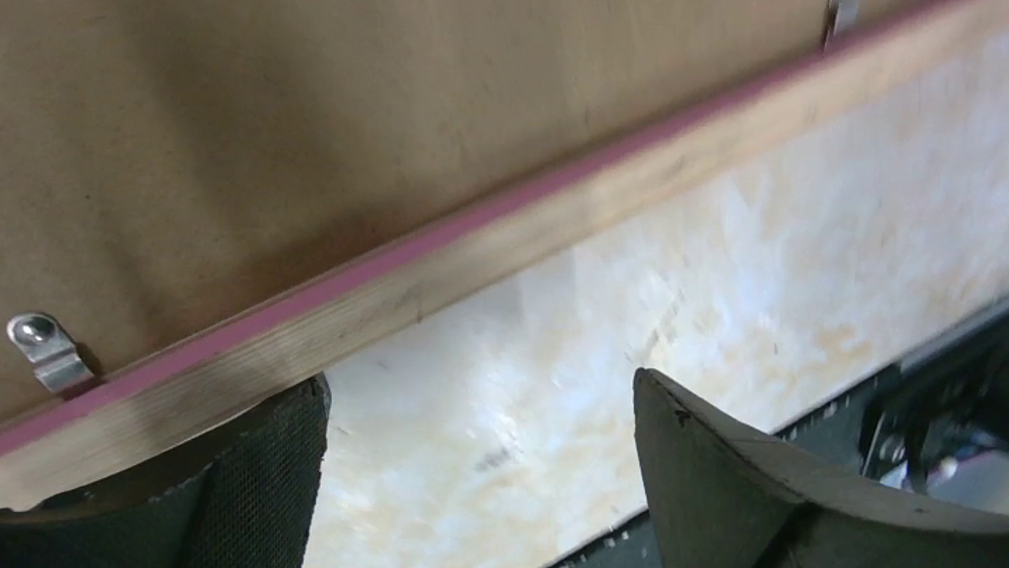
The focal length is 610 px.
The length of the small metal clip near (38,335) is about 1.9 cm.
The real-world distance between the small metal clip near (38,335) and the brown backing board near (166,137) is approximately 4.6 cm.
